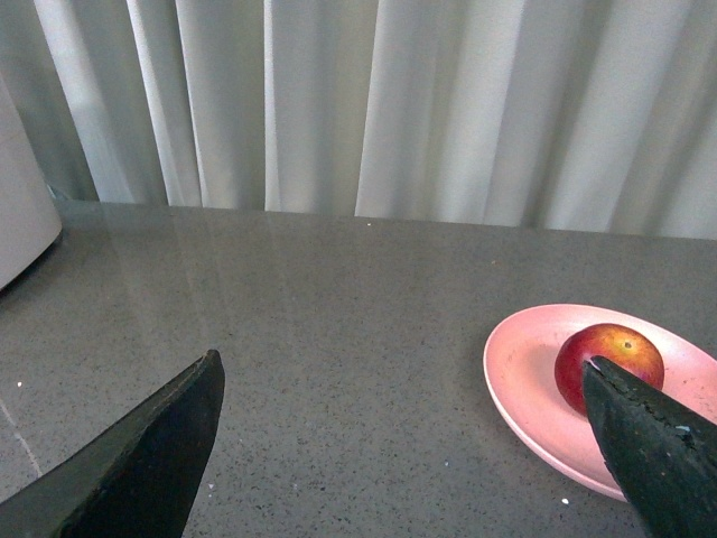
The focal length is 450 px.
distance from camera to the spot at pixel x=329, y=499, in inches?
~12.7 in
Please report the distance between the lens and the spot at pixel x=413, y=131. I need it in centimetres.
~66.5 cm
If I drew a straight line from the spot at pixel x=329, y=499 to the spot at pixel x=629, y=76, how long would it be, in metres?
~0.617 m
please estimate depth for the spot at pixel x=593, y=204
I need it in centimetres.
~68.2 cm
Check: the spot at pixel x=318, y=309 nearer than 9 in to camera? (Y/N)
N
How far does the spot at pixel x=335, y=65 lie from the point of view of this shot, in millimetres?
~633 mm
